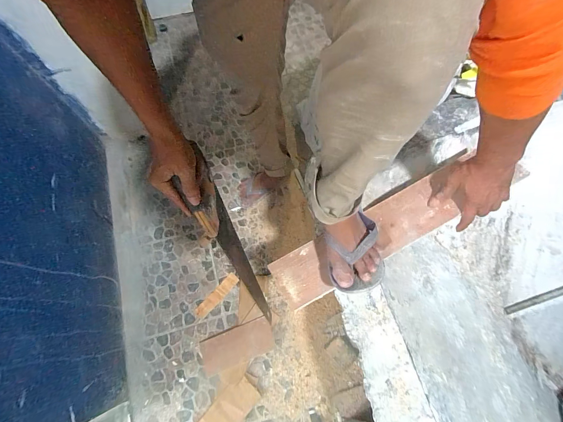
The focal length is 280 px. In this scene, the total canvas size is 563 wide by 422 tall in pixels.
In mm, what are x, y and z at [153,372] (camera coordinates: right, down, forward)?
(-403, 508, 879)

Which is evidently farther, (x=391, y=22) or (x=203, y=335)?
(x=203, y=335)

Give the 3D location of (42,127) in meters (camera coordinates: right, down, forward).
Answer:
(-0.679, -0.237, 0.794)

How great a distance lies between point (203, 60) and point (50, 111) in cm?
72.8

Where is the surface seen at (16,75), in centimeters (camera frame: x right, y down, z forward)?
(-69.9, -35.9, 73.9)

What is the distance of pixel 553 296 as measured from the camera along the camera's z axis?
970 mm

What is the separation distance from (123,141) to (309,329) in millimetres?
1012

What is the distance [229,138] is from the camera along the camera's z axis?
120.7cm

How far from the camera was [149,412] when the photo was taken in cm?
83.2

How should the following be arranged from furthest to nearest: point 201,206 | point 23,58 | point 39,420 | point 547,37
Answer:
point 23,58
point 39,420
point 201,206
point 547,37

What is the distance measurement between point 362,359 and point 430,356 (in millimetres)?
136

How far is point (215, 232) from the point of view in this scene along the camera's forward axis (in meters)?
0.534

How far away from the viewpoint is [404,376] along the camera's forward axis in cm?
49.4

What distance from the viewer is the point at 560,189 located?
0.795 meters

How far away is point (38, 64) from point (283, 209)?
86.3cm

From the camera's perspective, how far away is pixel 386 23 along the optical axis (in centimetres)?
19.9

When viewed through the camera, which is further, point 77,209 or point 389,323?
point 77,209

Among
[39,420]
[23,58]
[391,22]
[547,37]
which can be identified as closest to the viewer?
[391,22]

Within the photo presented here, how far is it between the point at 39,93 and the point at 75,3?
0.656 meters

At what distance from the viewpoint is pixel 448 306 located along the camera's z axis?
0.662 metres

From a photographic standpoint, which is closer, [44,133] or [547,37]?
[547,37]

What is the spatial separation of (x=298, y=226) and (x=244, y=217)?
8.40 inches

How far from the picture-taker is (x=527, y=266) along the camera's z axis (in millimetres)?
886
